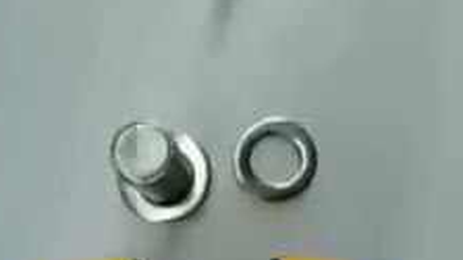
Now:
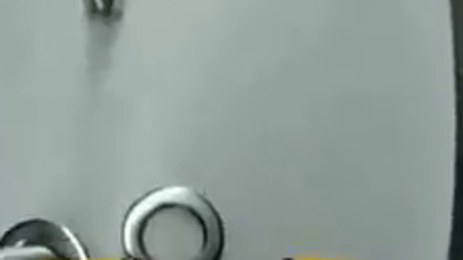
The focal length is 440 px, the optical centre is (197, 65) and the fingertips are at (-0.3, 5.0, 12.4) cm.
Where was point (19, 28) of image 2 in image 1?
out of view
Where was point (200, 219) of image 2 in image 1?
[299, 146]
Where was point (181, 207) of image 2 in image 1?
[286, 135]
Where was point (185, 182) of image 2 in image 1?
[291, 117]
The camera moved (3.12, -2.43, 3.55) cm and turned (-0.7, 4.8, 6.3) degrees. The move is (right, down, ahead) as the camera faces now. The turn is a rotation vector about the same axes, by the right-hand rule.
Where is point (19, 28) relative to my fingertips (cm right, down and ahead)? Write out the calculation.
In image 1: out of view, so can't triangulate
Estimated depth ≈ 18.0 cm
Right of the camera ≈ -7.7 cm
Down from the camera ≈ -1.6 cm
Offset = (right, down, depth) - fingertips = (-7.7, -1.6, 18.0) - (-0.3, 5.0, 12.4) = (-7.4, -6.6, 5.6) cm
Between the fingers? no
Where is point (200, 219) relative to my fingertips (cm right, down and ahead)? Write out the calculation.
In image 1: (299, 146)
Lens distortion: small
With the camera's turn undone = (299, 146) rotated by (0.7, -4.8, -6.3) degrees = (268, 130)
Shift in y = 130 - 219 = -89 px
Pixels from centre = 130 - 65 = 65 px
Depth = (focal length * move down - pixels from centre * move ahead) / shift = (440 * (-2.43) - 65 * 3.55) / (-89) = (-1069.2 - 230.75) / (-89) = -1299.95 / (-89) = 14.6 cm
Right of the camera ≈ 0.1 cm
Down from the camera ≈ 5.3 cm
Offset = (right, down, depth) - fingertips = (0.1, 5.3, 14.6) - (-0.3, 5.0, 12.4) = (0.4, 0.3, 2.2) cm
Between the fingers? no
